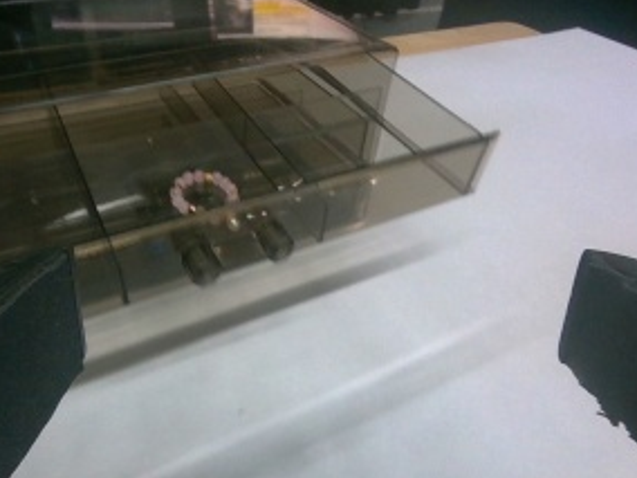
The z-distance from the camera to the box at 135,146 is 8 inches.
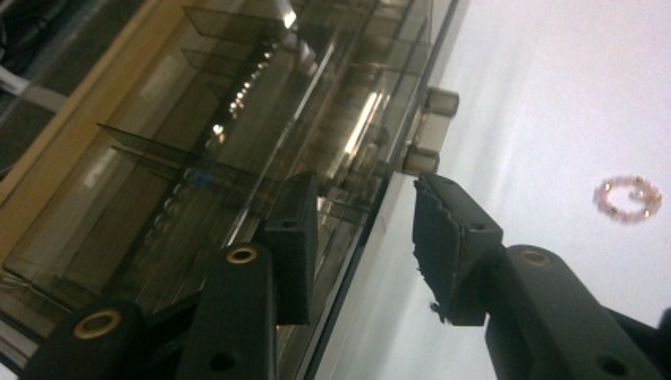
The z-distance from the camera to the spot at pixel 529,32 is 9 inches.
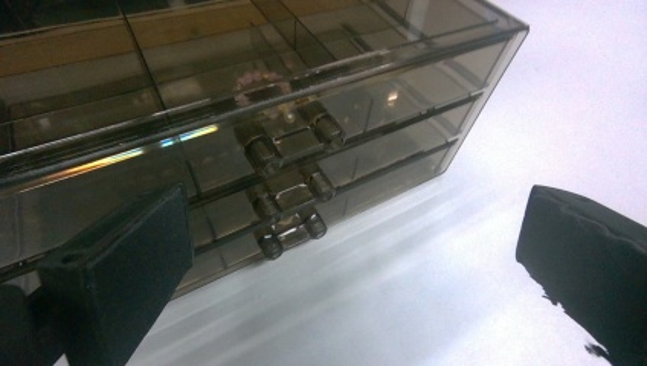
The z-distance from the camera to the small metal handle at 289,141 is 5 inches.
